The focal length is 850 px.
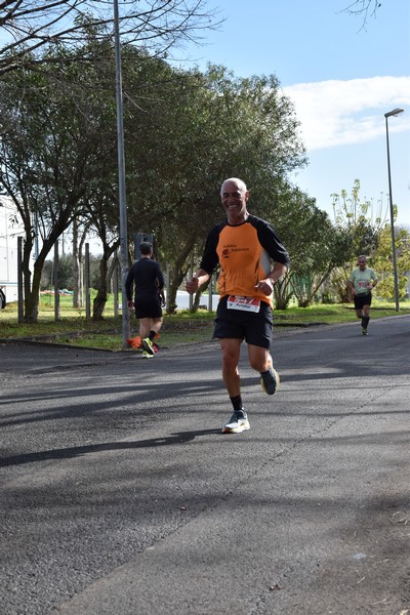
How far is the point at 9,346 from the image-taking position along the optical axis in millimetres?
16578

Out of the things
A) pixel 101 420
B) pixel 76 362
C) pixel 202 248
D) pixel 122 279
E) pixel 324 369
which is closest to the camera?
pixel 101 420

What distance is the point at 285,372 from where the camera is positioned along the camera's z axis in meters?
11.1

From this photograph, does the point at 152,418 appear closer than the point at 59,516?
No

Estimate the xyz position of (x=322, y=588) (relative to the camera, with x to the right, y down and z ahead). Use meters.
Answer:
(0.44, 1.07, 3.22)

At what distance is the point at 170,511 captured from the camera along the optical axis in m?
4.33

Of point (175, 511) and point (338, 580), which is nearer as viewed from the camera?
point (338, 580)

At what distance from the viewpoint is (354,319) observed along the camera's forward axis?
32281 mm

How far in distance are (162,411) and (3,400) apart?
6.77 feet

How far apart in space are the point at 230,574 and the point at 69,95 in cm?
1446

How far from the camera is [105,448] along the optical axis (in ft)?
19.9

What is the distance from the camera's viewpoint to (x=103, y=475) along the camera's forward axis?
17.0ft

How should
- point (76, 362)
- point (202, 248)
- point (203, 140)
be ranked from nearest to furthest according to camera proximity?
point (76, 362), point (203, 140), point (202, 248)

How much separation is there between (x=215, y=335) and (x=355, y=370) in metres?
5.14

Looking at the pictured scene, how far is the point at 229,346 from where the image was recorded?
648 cm

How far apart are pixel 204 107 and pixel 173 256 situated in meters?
11.1

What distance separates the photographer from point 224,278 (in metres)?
6.44

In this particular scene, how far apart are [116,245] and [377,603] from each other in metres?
23.9

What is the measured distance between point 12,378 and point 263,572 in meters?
8.20

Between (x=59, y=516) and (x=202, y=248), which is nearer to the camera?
(x=59, y=516)

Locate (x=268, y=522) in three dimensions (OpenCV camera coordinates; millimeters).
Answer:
(305, 1040, 4121)

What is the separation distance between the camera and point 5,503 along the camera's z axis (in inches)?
179

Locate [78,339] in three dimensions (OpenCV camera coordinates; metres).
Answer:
(-2.65, 0.68, 17.84)
